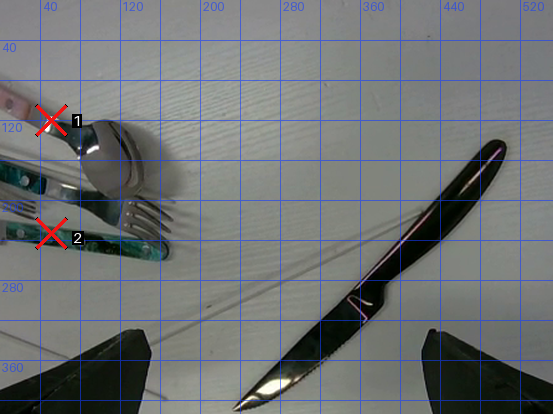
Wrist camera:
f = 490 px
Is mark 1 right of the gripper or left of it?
left
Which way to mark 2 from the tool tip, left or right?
left
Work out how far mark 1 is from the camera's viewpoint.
299 millimetres
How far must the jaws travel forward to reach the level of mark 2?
141 millimetres
